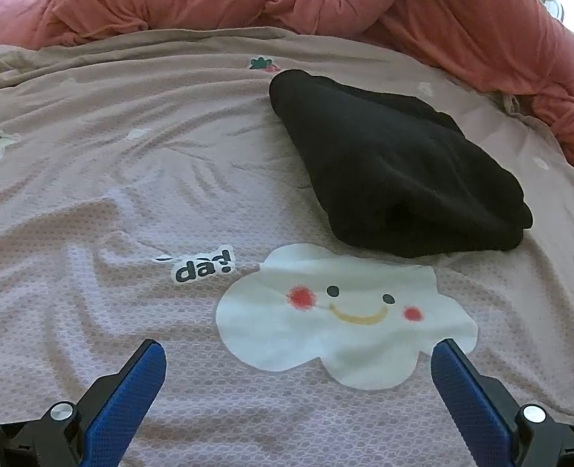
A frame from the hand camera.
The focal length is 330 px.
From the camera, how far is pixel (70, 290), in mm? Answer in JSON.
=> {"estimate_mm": 160}
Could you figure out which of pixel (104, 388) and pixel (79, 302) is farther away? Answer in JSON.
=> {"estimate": "pixel (79, 302)"}
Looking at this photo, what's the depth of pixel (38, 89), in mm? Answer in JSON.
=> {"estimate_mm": 376}
